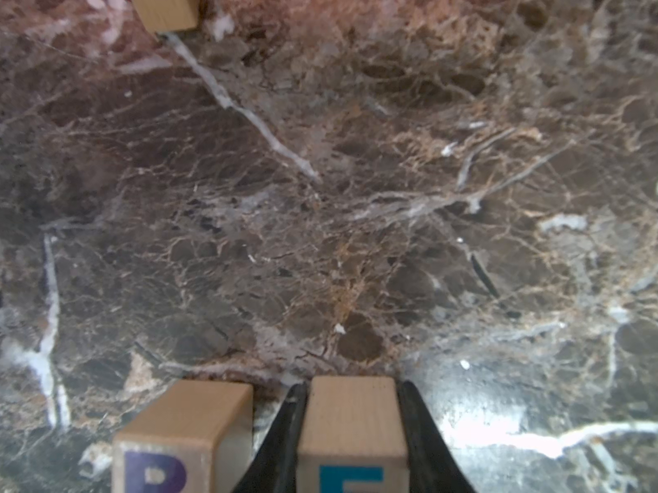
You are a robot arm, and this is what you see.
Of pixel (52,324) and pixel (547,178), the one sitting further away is pixel (52,324).
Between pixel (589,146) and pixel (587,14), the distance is 4 centimetres.
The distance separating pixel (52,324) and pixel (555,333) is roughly 19 centimetres.
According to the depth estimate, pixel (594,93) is 9 centimetres from the camera.
